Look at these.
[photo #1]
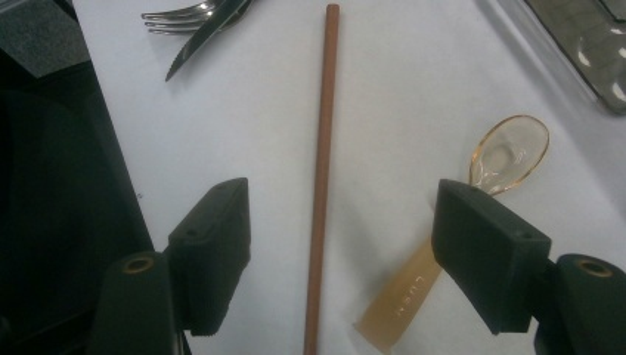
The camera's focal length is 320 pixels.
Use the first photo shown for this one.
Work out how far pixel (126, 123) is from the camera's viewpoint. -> 18.2 cm
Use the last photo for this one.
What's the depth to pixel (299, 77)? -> 18.2 cm
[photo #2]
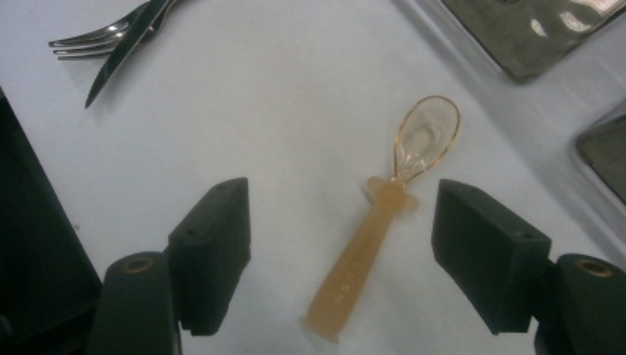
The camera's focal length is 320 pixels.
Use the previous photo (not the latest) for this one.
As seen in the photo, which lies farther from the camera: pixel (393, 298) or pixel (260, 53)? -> Pixel (260, 53)
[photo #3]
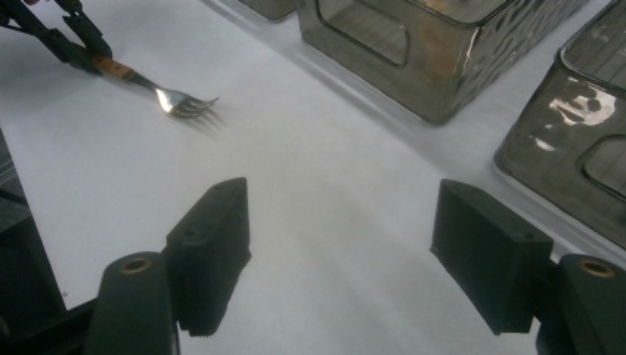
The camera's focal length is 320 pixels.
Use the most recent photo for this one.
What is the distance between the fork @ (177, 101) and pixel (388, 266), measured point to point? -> 20.4 cm
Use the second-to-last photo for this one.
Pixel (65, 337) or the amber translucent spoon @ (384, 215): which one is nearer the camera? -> The amber translucent spoon @ (384, 215)
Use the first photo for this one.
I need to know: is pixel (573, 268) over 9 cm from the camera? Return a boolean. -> False
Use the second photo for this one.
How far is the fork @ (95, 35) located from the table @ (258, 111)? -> 10.8 cm
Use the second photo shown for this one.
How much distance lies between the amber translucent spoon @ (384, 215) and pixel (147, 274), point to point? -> 11.5 cm
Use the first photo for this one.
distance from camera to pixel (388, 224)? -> 16.1 cm
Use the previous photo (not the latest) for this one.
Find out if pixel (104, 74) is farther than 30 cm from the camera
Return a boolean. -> False
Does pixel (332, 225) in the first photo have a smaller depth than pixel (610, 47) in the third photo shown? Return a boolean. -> True
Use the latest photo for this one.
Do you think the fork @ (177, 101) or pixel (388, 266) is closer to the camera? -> Pixel (388, 266)
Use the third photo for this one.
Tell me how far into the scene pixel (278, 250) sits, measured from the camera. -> 18.6 cm
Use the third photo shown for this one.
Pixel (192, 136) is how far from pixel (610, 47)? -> 31.0 cm
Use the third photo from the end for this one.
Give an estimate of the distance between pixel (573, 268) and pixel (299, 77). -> 15.2 cm
